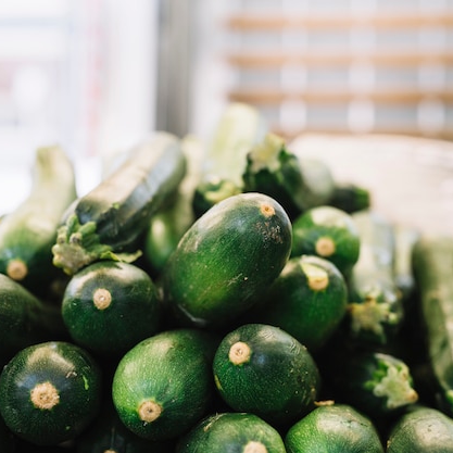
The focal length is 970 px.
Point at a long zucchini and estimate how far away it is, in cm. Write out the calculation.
Location: (120, 205)
Opposite edges: (60, 267), (179, 140)
Size in pixels = √((179 - 60)² + (267 - 140)²) = 174 px
True size ≈ 10.6 cm
Depth = focal length × true size / size in pixels = 970 × 10.6 / 174 = 59.1 cm
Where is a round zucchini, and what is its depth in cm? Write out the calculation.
Location: (165, 382)
Opposite edges: (131, 430), (201, 330)
Size in pixels = √((201 - 131)² + (430 - 330)²) = 122 px
True size ≈ 6.4 cm
Depth = focal length × true size / size in pixels = 970 × 6.4 / 122 = 50.9 cm
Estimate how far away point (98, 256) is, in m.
0.56
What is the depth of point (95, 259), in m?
0.56
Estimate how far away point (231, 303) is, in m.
0.54
